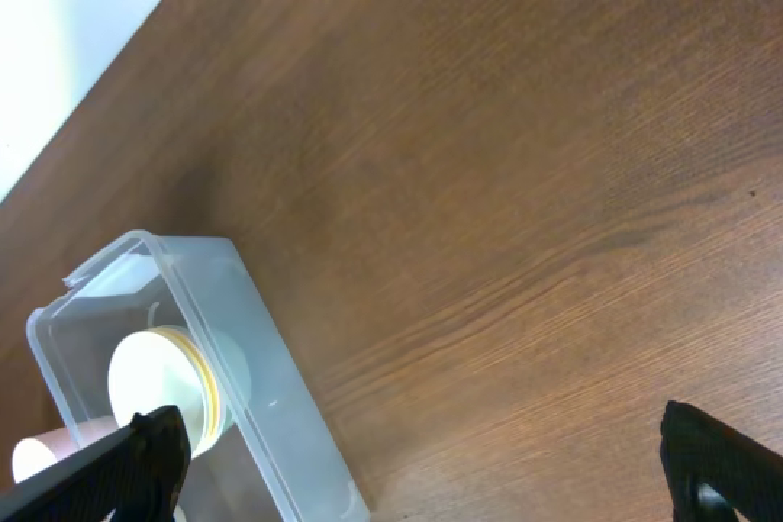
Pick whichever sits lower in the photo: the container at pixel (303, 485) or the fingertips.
the container at pixel (303, 485)
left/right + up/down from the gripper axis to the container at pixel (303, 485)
left: 8.8 cm and down: 24.4 cm
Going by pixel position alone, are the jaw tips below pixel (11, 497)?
no
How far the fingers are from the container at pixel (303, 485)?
32.2 cm
